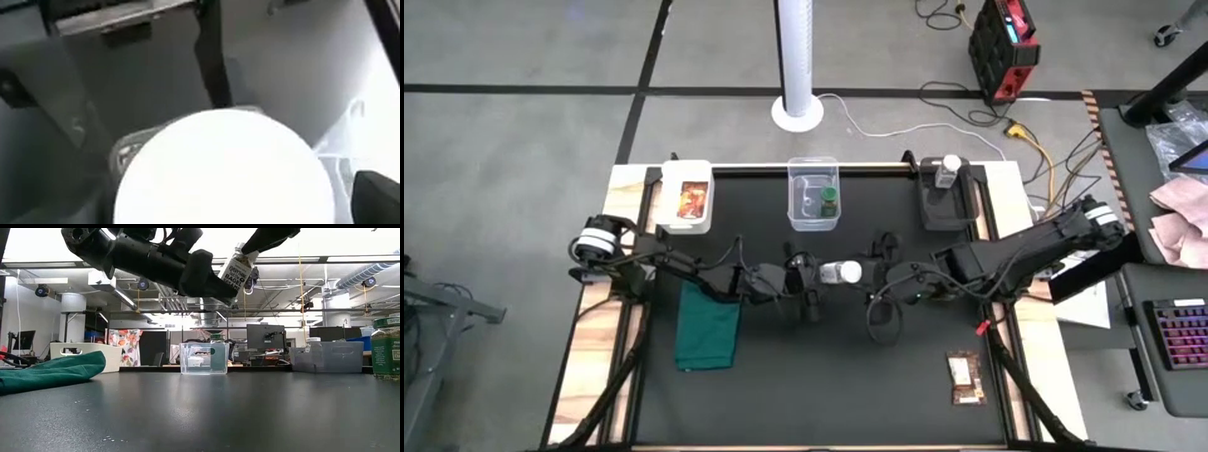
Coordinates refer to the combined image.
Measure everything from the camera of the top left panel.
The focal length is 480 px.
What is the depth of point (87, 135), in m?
0.167
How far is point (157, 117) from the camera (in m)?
0.387
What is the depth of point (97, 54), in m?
0.397
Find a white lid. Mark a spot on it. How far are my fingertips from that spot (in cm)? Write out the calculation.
Where the fingertips would meet: at (245, 198), depth ≈ 10.9 cm
White lid: at (223, 218), depth ≈ 8.9 cm
Forward = object depth − fingertip depth = 8.9 − 10.9 = -2.0 cm
Right of the fingertips ≈ -0.6 cm
Down from the fingertips ≈ 0.0 cm
Straight-line distance = √(forward² + right² + down²) = √((-2.0)² + (-0.6)² + 0.0²) = 2.1 cm
